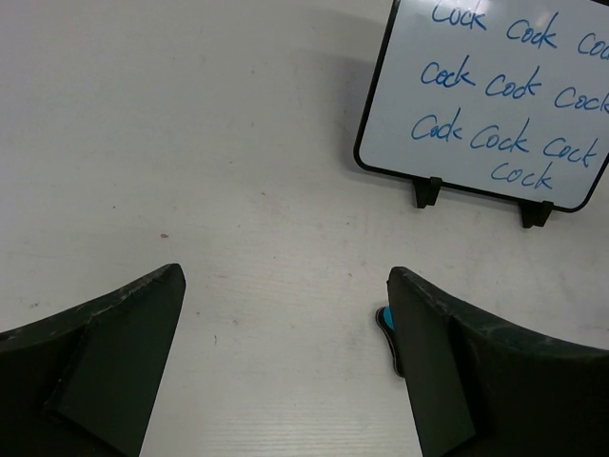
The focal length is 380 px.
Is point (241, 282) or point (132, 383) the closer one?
point (132, 383)

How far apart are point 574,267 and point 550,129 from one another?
17.6cm

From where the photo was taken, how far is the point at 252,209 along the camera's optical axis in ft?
1.25

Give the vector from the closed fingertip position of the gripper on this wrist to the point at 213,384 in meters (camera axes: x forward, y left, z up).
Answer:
(0.181, 0.069, -0.118)

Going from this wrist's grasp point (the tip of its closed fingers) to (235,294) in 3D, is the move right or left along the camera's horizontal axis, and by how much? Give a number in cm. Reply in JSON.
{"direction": "left", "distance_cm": 5.3}

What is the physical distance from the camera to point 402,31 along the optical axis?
0.35 m

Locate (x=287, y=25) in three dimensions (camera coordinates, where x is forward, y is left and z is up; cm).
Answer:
(45.8, 1.2, 25.6)

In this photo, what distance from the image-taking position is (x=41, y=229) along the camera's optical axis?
333 millimetres

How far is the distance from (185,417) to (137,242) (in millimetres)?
161

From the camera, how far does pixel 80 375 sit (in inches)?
3.21

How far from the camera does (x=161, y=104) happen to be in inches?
15.44

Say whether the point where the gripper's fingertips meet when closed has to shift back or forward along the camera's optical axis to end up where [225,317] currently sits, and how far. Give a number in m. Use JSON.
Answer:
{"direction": "forward", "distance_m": 0.198}

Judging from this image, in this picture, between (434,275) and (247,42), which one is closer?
(434,275)

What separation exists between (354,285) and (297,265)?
0.206 feet

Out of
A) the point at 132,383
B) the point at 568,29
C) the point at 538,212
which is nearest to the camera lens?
the point at 132,383

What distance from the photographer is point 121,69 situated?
393 mm

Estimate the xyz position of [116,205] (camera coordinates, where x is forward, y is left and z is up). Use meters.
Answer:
(0.354, 0.172, 0.026)

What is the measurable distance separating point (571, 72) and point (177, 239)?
0.44 metres

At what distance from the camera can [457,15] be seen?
351mm

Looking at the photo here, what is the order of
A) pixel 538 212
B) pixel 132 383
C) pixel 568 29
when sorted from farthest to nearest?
pixel 538 212 → pixel 568 29 → pixel 132 383

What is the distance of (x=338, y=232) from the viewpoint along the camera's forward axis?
0.40m

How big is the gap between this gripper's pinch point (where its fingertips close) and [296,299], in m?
0.22

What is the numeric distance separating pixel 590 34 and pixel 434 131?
0.18 m

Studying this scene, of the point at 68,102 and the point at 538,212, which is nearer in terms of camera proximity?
the point at 68,102

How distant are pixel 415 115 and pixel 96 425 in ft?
1.24

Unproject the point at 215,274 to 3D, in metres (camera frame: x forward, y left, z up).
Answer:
(0.356, 0.078, -0.041)

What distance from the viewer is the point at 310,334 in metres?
0.36
